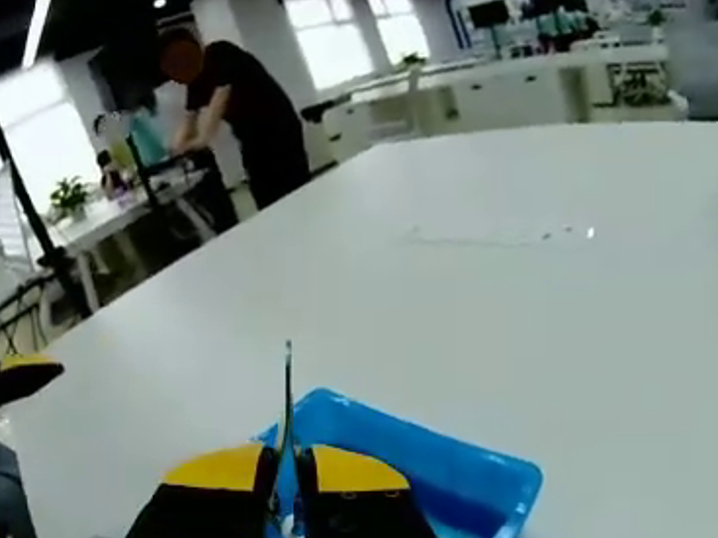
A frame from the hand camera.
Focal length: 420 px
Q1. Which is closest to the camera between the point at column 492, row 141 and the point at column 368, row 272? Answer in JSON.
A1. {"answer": "point at column 368, row 272"}

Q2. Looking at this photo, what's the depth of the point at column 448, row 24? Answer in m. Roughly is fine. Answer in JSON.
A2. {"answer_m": 5.3}

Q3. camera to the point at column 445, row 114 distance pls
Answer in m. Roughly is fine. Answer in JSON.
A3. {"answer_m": 3.0}

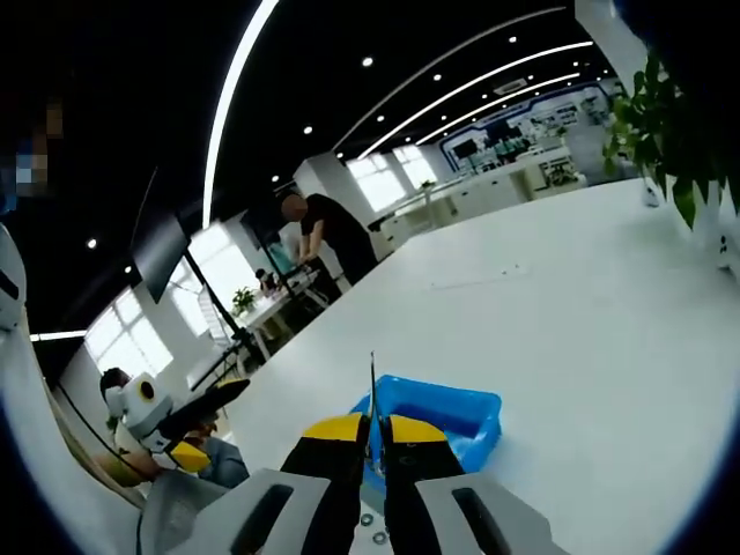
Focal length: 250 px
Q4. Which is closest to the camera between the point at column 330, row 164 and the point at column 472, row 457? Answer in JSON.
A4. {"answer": "point at column 472, row 457"}

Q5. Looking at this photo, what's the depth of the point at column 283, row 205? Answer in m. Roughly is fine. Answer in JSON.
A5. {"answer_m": 1.8}

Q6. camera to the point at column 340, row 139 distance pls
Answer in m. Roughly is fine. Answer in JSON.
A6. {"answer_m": 3.7}

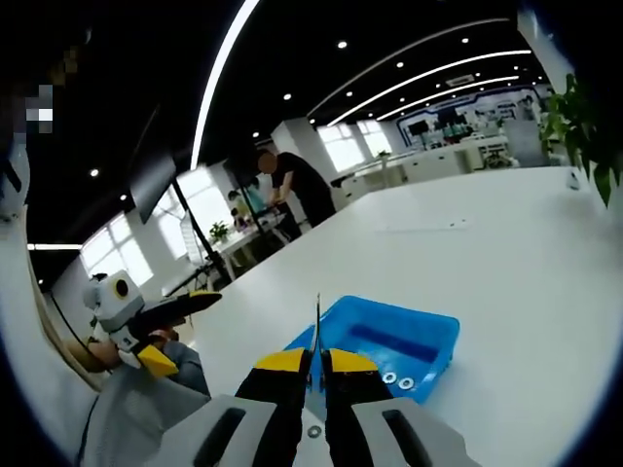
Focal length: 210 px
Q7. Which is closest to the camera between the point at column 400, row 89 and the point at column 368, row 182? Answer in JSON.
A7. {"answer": "point at column 368, row 182"}

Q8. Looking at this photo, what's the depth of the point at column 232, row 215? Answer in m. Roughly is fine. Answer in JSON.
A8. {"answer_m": 3.8}

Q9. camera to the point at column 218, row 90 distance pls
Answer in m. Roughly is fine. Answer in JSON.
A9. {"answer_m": 1.9}

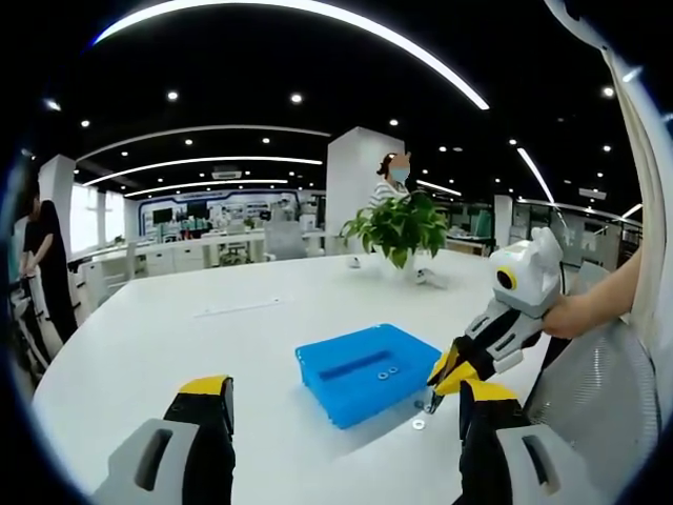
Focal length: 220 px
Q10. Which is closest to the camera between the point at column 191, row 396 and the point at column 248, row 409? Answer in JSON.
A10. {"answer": "point at column 191, row 396"}

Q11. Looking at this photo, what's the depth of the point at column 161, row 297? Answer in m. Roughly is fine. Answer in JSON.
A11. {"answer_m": 0.5}

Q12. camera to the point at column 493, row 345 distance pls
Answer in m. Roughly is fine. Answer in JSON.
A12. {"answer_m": 0.2}

